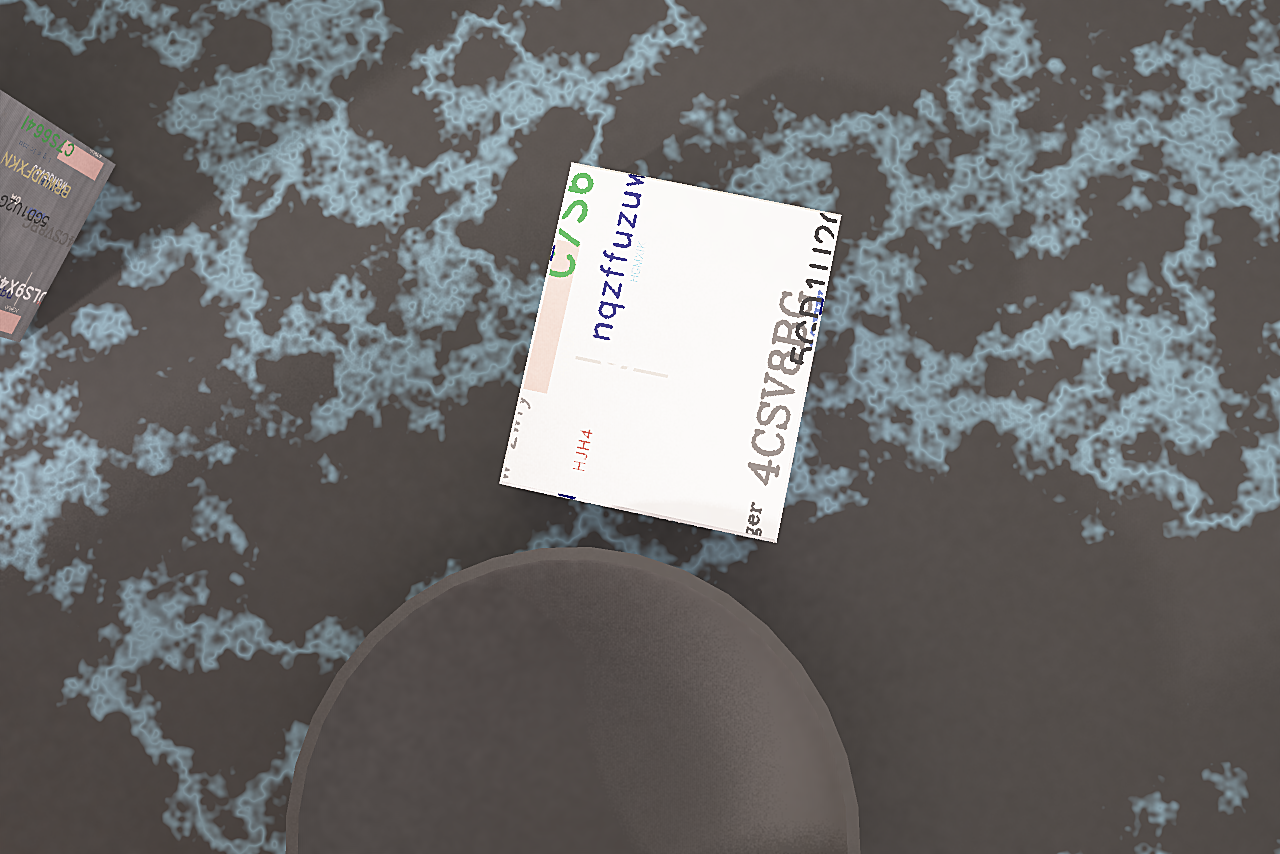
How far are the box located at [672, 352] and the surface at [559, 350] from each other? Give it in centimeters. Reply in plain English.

Taking depth into account, the box located at [672, 352] and the surface at [559, 350] are 3.0 cm apart.

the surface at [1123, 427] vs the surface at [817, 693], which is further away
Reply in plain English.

From the camera's viewpoint, the farther of the surface at [1123, 427] and the surface at [817, 693] is the surface at [1123, 427].

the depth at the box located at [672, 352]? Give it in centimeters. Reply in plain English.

The camera's distance to the box located at [672, 352] comes out to 25.4 cm.

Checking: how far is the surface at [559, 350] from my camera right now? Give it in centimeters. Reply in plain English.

The estimated depth of the surface at [559, 350] from the camera is 25.5 cm.

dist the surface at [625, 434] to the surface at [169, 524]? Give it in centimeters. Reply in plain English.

From the surface at [625, 434] to the surface at [169, 524] it is 13.8 cm.

